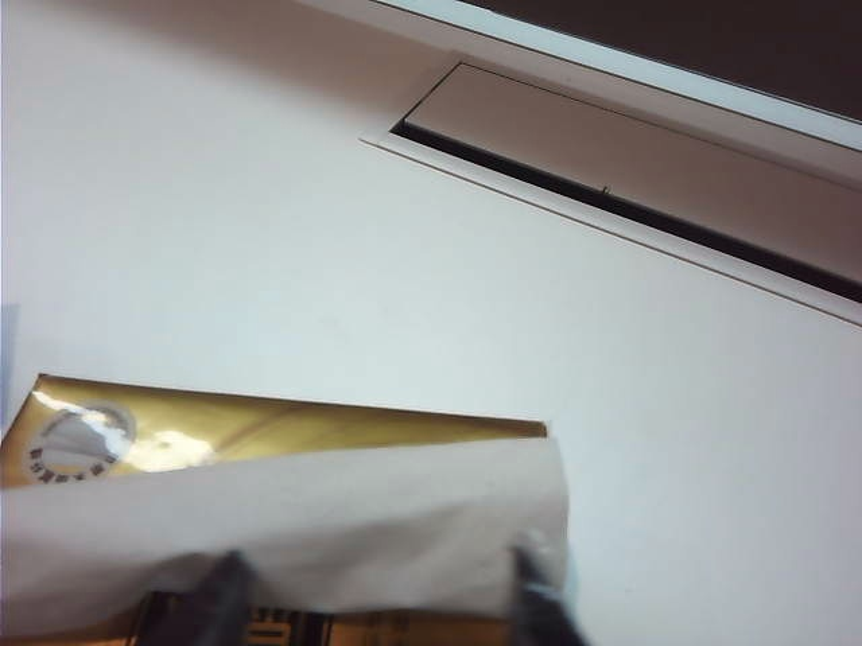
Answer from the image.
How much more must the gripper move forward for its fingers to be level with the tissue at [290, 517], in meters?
0.010 meters
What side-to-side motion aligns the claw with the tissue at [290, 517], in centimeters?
left 1.7 centimeters
